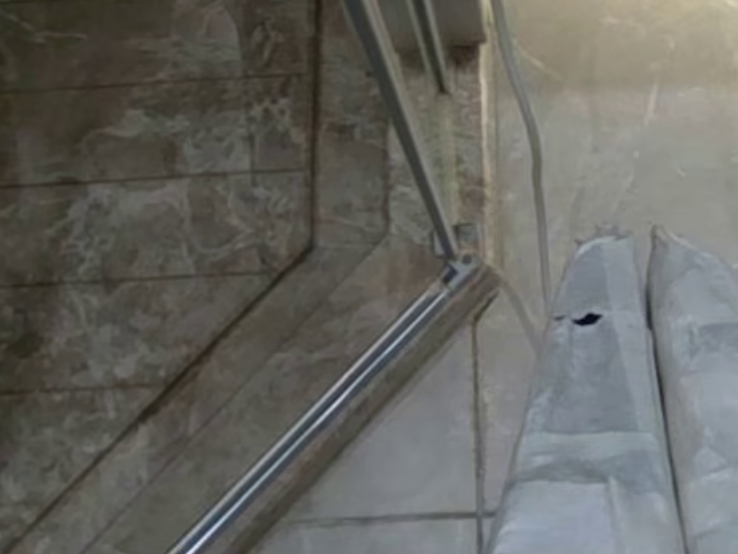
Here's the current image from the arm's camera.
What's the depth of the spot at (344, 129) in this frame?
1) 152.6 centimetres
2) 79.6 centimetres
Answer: 2
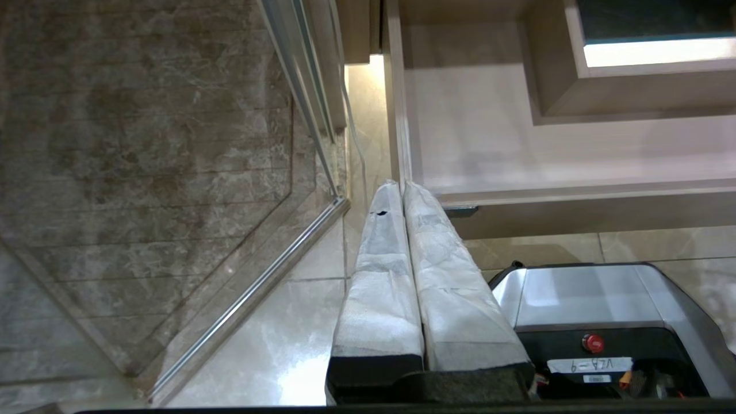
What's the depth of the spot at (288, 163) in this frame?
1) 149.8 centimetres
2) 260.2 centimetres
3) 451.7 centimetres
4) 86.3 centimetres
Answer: 4
